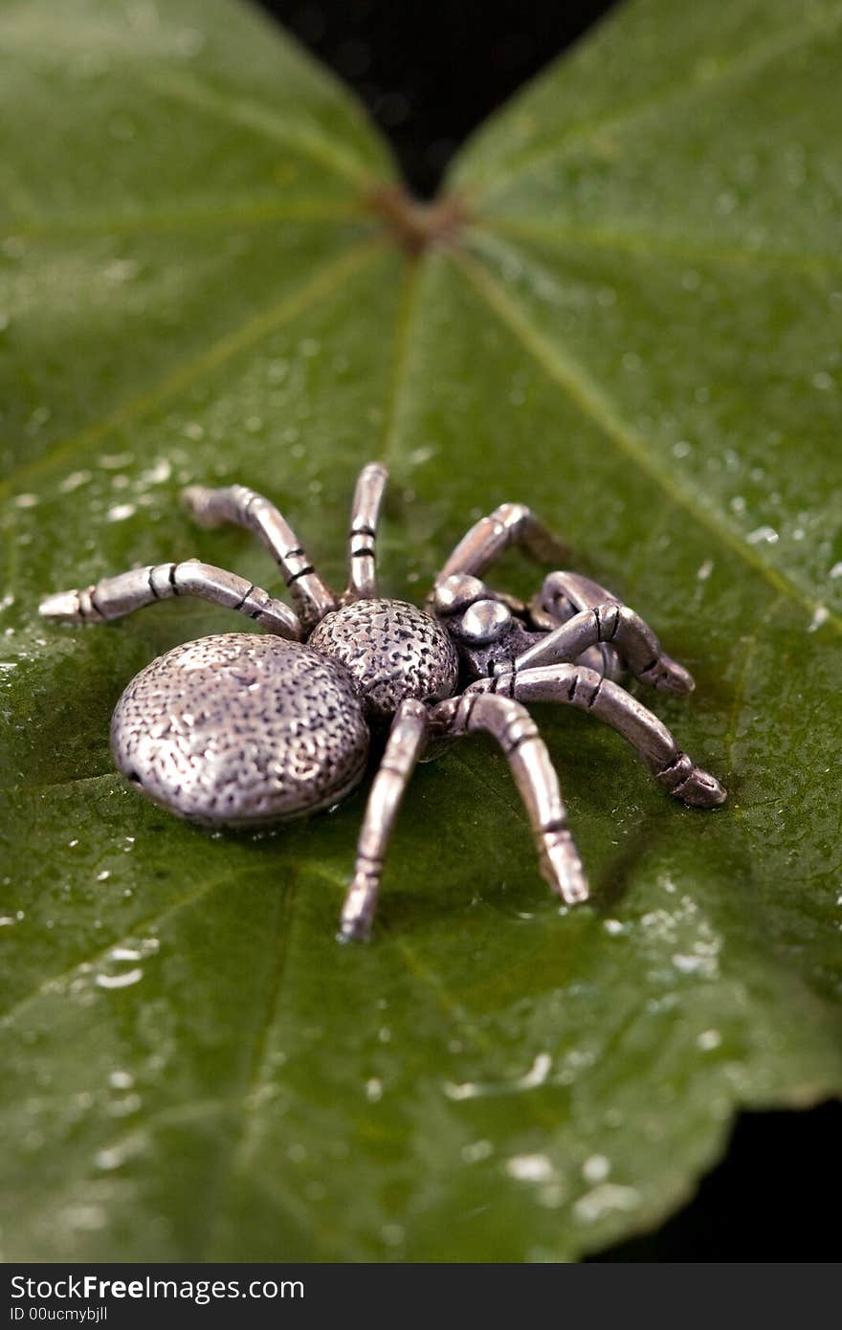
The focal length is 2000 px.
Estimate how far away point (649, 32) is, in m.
0.157
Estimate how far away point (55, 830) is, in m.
0.115
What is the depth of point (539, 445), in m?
0.140
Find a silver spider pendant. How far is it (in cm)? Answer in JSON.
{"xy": [375, 681], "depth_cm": 11.9}
